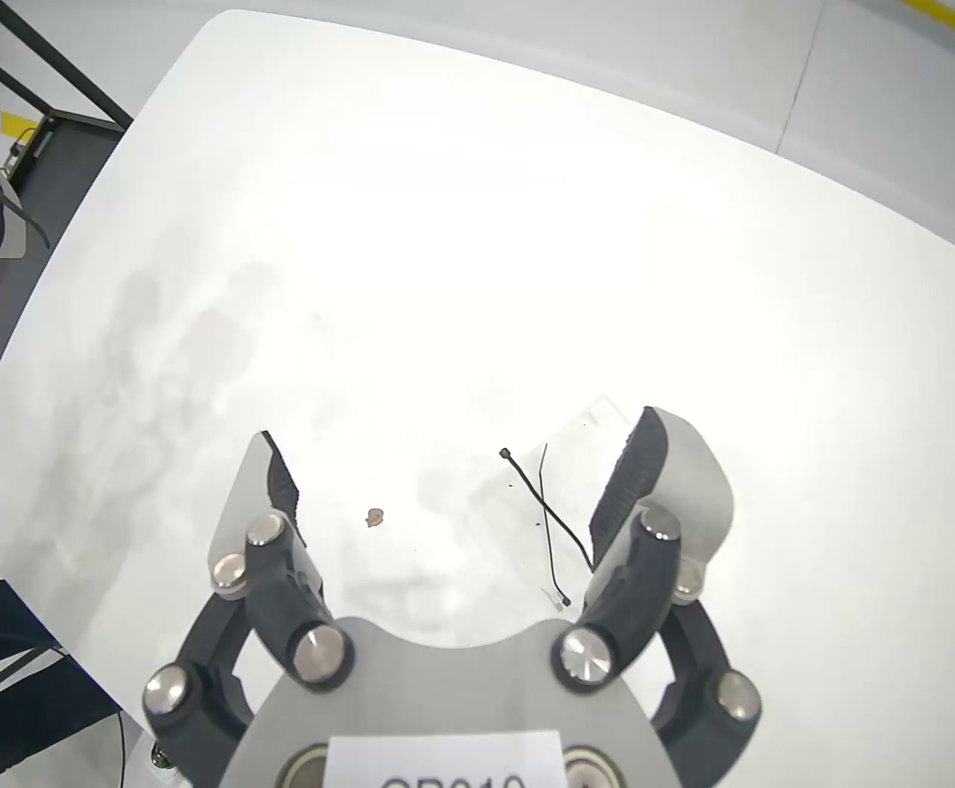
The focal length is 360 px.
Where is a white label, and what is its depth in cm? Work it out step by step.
Location: (448, 761)
Edges: (327, 758), (562, 758)
Apparent span = 562 - 327 = 235 px
True span ≈ 3.2 cm
Depth = focal length * true span / apparent span = 360 * 3.2 / 235 = 4.9 cm
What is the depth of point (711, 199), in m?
0.236
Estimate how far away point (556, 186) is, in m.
0.253
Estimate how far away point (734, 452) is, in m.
0.214
